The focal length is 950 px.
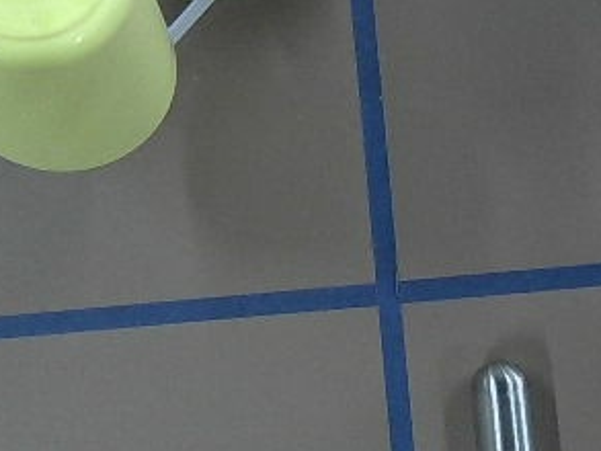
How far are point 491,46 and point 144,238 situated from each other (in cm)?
16.8

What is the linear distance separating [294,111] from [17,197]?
0.123 meters

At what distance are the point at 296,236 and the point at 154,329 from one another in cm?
7.2

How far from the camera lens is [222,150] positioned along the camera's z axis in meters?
0.413

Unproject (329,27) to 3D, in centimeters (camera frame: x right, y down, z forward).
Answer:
(1.3, -8.4, 40.9)

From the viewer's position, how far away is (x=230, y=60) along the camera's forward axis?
16.30 inches

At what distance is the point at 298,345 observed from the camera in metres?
0.406

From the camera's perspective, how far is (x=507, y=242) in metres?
0.396

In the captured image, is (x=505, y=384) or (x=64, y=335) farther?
(x=64, y=335)

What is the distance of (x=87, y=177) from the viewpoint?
420 millimetres

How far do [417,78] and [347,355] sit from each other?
0.121 meters

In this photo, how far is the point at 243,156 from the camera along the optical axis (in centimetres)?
41.2

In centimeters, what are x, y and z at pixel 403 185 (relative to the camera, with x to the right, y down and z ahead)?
(4.3, -1.7, 40.3)

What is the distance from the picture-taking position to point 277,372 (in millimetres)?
406

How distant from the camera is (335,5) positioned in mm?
410

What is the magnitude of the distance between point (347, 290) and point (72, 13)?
0.182 m

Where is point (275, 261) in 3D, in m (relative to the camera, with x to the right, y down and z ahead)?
(-0.010, 0.015, 0.408)

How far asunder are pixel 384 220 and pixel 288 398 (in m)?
0.086

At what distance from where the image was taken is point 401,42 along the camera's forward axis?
0.405 m

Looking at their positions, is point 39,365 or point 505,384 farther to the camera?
point 39,365
